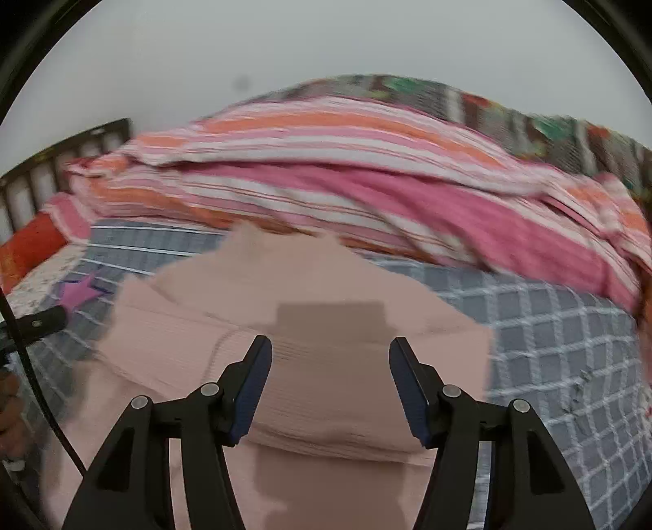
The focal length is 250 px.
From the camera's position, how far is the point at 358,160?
10.15 inches

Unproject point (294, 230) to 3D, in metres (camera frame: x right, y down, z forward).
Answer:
(-0.046, -0.061, 0.313)

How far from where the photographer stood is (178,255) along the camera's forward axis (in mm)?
322

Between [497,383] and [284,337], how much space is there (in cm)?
21.0

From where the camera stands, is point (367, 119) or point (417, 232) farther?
point (367, 119)

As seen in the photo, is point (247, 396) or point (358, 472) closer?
point (247, 396)

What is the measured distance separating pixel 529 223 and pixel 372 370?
0.813ft

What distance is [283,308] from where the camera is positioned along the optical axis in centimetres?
25.7

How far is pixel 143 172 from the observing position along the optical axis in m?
0.377

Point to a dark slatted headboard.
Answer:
[57,161]

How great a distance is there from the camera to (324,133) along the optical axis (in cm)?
27.9

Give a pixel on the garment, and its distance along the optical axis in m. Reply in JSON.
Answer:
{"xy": [326, 400], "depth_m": 0.182}

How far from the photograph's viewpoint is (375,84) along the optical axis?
345mm

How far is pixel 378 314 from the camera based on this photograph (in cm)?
24.4

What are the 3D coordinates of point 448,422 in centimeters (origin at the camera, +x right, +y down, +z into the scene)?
(3.7, 4.5, 6.3)

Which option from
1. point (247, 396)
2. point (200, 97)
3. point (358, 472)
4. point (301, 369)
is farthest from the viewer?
point (200, 97)

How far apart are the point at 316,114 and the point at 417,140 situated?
14.8 centimetres

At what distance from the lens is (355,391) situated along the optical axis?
18.8cm

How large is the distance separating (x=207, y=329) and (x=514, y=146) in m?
0.511
